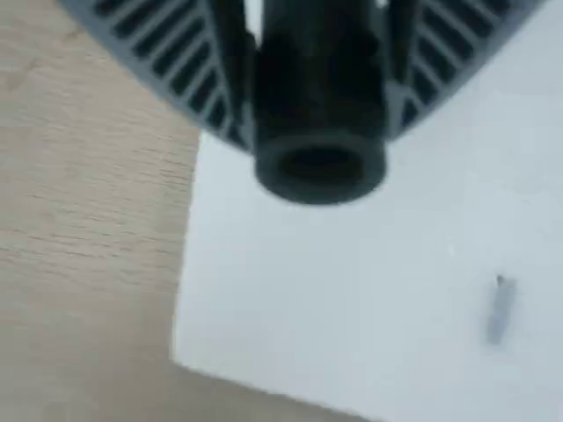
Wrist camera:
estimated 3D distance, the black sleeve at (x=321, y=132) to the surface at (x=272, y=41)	2.1 centimetres
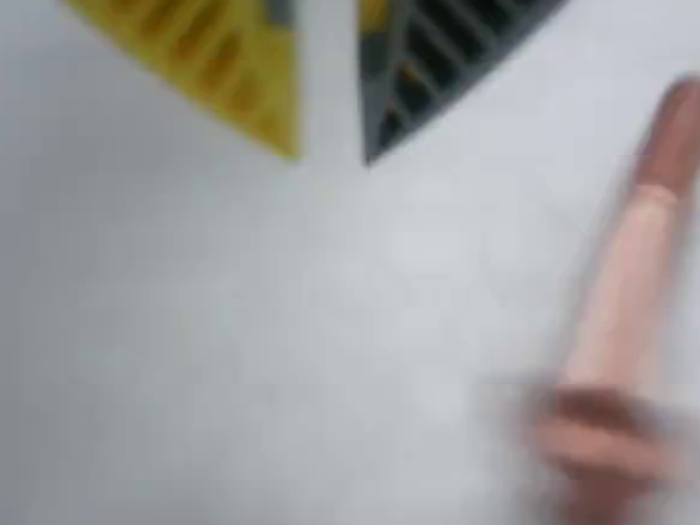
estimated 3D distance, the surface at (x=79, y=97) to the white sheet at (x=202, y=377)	10.4 centimetres
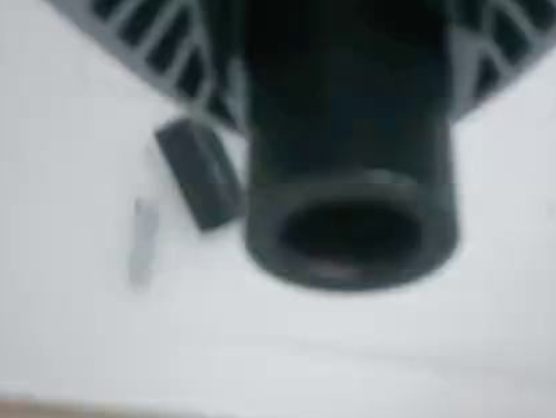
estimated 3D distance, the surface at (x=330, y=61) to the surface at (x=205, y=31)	1.7 centimetres
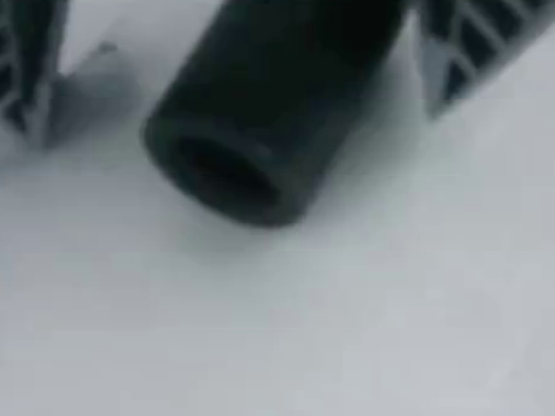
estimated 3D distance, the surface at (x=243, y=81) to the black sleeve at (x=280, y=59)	0.7 centimetres
